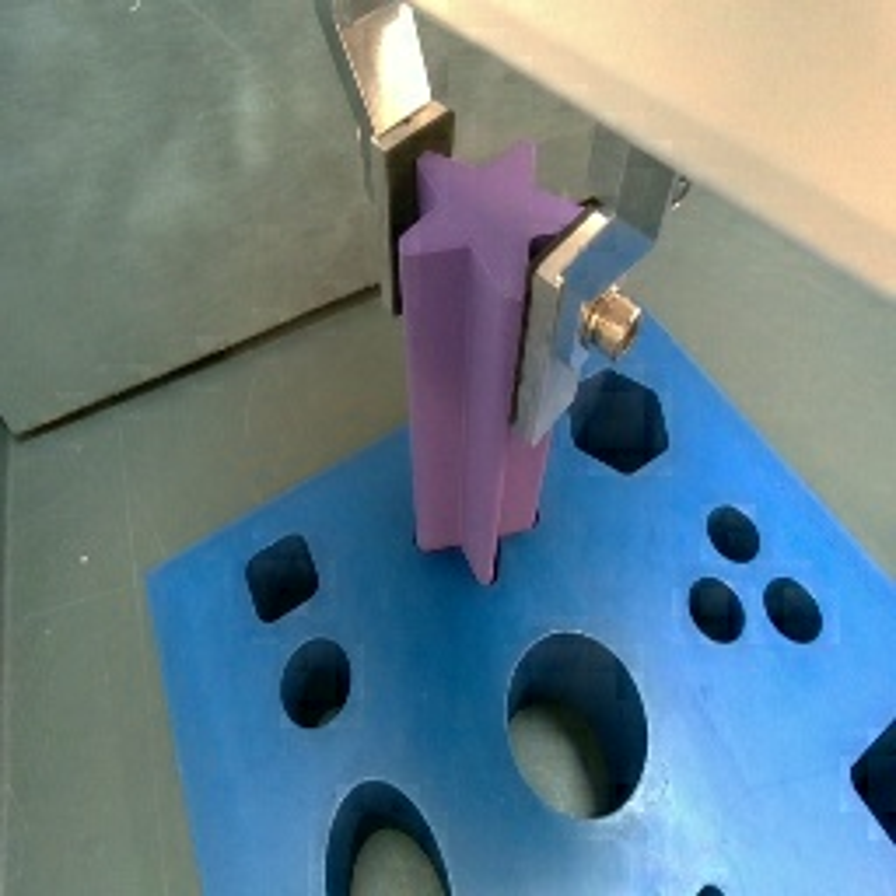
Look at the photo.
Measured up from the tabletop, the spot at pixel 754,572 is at 49 millimetres.
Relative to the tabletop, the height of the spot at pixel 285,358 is 0 millimetres.
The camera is 217 millimetres above the tabletop.
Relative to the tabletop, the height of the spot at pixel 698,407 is 49 millimetres.
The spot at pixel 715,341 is 0 millimetres above the tabletop.
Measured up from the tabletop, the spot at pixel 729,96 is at 188 millimetres.
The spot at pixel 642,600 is 48 millimetres above the tabletop.
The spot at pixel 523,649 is 48 millimetres above the tabletop.
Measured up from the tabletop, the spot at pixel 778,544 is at 49 millimetres.
